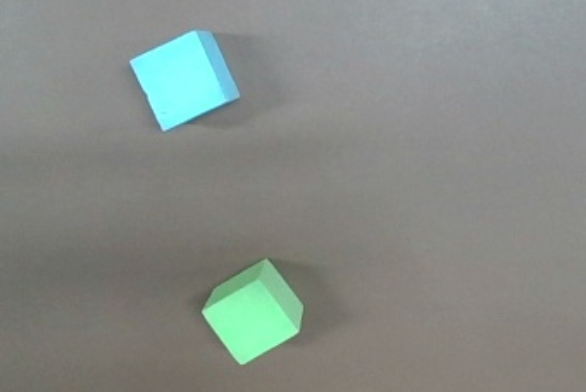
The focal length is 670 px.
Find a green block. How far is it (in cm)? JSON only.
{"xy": [252, 309], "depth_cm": 56.1}
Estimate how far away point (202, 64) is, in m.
0.522
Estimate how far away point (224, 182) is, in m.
0.600
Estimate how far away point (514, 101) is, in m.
0.580
